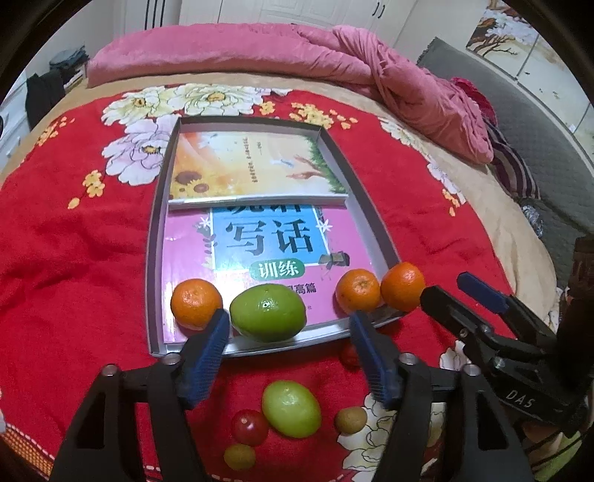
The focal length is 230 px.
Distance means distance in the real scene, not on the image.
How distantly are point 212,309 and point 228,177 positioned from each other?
15.2 cm

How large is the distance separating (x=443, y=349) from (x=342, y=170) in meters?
0.26

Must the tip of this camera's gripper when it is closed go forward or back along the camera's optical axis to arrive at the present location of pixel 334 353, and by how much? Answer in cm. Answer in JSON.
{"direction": "forward", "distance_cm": 5.3}

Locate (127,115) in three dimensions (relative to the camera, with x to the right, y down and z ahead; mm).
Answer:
(-275, -231, 254)

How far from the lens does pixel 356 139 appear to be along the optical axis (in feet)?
1.20

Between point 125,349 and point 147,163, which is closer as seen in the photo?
point 125,349

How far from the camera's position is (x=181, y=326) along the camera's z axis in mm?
157

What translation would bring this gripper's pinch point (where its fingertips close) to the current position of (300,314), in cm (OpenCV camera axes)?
(0.5, 0.7, 2.4)

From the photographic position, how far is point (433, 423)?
0.519 feet

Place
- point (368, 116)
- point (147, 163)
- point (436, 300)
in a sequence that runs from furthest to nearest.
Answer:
point (368, 116) > point (147, 163) > point (436, 300)

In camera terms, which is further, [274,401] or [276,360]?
[276,360]

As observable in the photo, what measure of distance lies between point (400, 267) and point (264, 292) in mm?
114

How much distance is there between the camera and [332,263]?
0.748 feet

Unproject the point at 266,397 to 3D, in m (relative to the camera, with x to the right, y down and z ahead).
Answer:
(-0.019, 0.103, 0.141)

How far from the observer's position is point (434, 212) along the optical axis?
0.32 metres

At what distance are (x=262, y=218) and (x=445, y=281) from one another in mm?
253

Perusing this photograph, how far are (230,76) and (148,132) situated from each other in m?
0.34

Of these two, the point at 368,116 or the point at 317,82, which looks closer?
the point at 368,116

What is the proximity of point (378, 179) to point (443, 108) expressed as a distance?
0.46 m

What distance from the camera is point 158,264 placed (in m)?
0.17

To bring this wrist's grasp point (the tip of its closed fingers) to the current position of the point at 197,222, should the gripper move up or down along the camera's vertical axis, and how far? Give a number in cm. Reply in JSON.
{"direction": "up", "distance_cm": 6.6}

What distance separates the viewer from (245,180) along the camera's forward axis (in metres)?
0.24

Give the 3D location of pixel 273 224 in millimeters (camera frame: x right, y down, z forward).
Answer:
(-20, -30, 231)

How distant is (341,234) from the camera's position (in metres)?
0.25

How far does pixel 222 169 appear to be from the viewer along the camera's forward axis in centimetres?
24.3

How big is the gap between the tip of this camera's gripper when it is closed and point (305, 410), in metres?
0.08

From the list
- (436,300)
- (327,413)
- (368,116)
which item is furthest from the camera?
(368,116)
